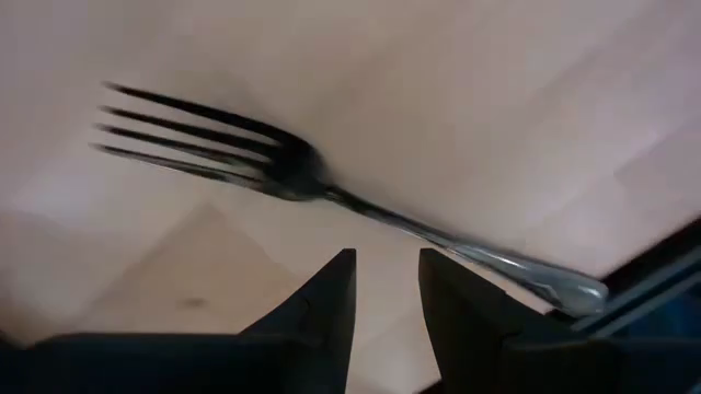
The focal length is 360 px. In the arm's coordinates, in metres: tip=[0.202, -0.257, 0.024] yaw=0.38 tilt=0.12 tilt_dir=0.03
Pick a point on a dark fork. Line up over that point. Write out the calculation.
Dark fork: pixel (292, 178)
Going straight down, the gripper lands at: (370, 218)
Error right in the image ≈ -0.029 m
Error up in the image ≈ 0.017 m
Image right, in the arm's axes = (cos(yaw), sin(yaw)) = (cos(0.38), sin(0.38)) = (0.929, 0.371)
Image up, in the arm's axes = (-sin(yaw), cos(yaw)) = (-0.371, 0.929)
Move = error right × image right + error up × image up = -0.029 × (0.929, 0.371) + 0.017 × (-0.371, 0.929) = (-0.033, 0.005) m
New position = tip + move = (0.202, -0.257) + (-0.033, 0.005) = (0.169, -0.252) m
Distance to move = √((-0.033)² + 0.005²) = 0.033 m
Lined up already (within 0.02 m)? 0.033 ≥ 0.02, so no
